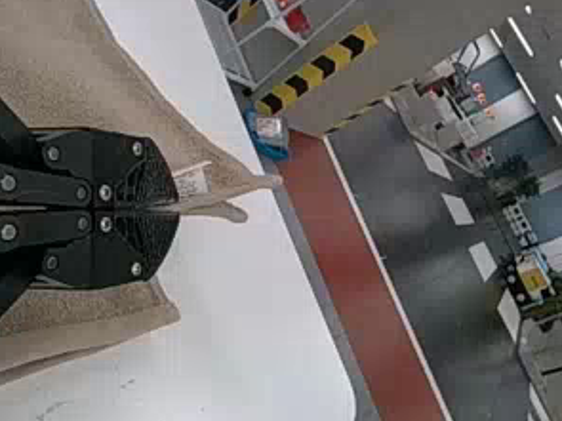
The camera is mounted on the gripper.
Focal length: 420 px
closer to camera: point (x=454, y=414) or point (x=65, y=408)? -> point (x=65, y=408)
What's the camera-distance offset of point (x=461, y=210) beyond point (x=410, y=8) in meters? -> around 5.17 metres
Farther one, point (x=543, y=305) or point (x=505, y=412)? -> point (x=543, y=305)
I'd like to know the distance between point (x=336, y=96) and point (x=461, y=210). In meters, please. -> around 5.48 metres
